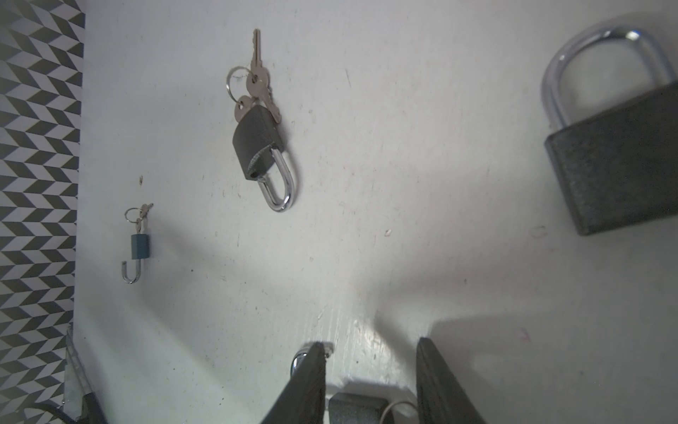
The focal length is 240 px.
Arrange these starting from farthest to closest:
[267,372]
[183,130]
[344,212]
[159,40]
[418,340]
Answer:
[159,40] > [183,130] > [267,372] > [344,212] > [418,340]

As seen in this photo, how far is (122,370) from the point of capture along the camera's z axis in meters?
0.281

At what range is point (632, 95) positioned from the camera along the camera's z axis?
6.6 cm

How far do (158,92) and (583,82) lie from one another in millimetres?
348

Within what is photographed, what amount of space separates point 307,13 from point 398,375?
0.185m

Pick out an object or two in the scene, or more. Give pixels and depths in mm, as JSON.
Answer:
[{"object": "little dark padlock", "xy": [354, 407], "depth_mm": 104}]

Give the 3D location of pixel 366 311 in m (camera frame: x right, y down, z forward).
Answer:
(0.001, 0.038, 0.110)

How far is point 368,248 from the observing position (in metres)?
0.110

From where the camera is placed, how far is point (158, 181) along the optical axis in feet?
0.799

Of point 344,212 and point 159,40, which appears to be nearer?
point 344,212

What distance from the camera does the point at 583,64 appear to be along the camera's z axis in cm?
7.2

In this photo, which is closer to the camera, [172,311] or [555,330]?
[555,330]

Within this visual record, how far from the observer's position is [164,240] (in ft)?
0.765

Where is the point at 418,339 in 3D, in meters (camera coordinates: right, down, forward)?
(0.022, 0.044, 0.097)

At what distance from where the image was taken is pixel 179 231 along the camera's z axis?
0.215 m

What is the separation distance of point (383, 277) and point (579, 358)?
0.068 meters

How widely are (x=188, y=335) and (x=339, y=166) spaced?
0.655ft

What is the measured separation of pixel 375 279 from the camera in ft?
0.353
